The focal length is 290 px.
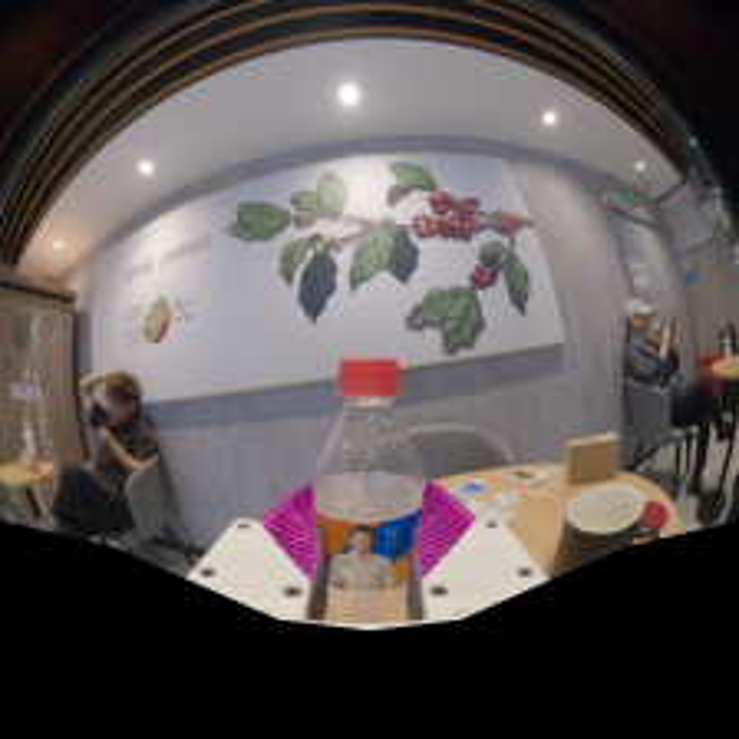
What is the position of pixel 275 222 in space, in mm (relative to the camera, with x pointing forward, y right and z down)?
(1305, -487, -753)

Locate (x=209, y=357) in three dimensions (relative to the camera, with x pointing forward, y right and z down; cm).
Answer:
(129.8, -80.7, -5.0)

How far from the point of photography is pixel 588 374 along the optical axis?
1333mm

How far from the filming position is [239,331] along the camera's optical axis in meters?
1.297

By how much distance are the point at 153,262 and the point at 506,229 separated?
81.88 inches

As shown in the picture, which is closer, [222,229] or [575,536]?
[575,536]

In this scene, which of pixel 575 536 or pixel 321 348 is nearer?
pixel 575 536

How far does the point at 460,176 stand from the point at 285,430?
166.9 centimetres

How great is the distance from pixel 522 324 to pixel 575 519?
1290 mm

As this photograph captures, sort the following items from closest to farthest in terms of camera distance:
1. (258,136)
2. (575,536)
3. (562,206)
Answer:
(575,536)
(258,136)
(562,206)

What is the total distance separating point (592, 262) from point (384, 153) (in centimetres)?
147.8

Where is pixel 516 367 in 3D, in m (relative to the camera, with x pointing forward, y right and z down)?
(1.321, 0.737, -0.001)

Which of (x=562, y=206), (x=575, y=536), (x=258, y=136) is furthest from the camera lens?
(x=562, y=206)

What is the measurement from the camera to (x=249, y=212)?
130.9 centimetres

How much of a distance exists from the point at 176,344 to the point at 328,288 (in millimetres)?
884

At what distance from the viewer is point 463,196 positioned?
51.67 inches

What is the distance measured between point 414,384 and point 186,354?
1.177m

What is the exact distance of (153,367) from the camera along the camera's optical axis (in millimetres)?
1300

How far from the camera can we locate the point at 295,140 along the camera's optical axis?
128.4 cm

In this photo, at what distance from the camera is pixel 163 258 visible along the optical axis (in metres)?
1.306

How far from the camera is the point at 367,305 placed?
1.292m

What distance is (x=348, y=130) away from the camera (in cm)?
128.6
